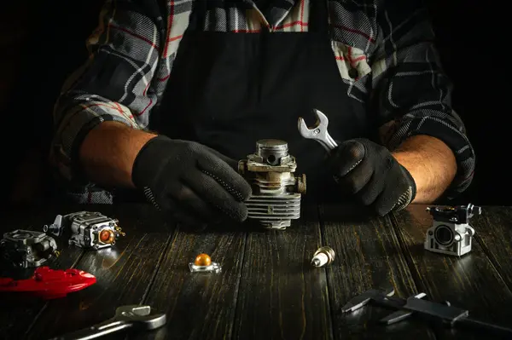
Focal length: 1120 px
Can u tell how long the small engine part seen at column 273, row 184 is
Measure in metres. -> Approximately 0.12 m.
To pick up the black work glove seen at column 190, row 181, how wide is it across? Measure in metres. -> Approximately 0.11 m.
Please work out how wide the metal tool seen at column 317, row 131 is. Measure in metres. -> Approximately 0.04 m.
